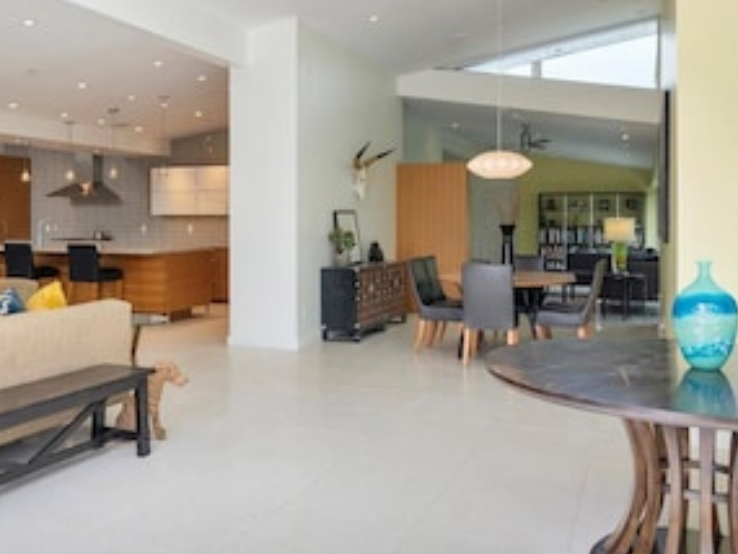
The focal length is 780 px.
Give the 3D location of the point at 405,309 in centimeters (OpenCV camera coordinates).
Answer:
(42, 39, 967)

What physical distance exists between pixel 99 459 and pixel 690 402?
286 centimetres

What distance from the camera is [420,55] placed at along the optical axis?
9.58 metres

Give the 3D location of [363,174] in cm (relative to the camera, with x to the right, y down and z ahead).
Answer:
(-8, -118, 901)

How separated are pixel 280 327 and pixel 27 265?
11.3 ft

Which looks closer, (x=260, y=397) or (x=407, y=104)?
(x=260, y=397)

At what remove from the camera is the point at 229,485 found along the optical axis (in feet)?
11.5

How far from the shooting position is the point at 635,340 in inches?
129

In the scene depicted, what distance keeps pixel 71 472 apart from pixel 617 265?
828cm

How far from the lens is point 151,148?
12102 mm

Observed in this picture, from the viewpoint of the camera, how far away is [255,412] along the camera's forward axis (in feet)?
16.0

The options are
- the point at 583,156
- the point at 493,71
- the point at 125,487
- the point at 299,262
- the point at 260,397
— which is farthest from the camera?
the point at 583,156

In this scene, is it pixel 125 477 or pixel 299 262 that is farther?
pixel 299 262

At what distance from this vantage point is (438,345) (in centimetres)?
776

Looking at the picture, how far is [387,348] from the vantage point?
754cm

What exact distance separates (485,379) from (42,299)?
10.8 feet

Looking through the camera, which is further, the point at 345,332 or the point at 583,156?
the point at 583,156

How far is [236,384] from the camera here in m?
5.72

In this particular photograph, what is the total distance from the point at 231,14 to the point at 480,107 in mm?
4847

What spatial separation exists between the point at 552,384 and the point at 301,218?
17.2 ft

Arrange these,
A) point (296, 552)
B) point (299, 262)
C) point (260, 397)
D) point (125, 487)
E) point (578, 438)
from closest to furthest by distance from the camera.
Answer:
1. point (296, 552)
2. point (125, 487)
3. point (578, 438)
4. point (260, 397)
5. point (299, 262)

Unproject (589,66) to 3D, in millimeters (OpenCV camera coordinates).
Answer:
(2873, -2793, 10475)

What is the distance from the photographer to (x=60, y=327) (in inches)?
153
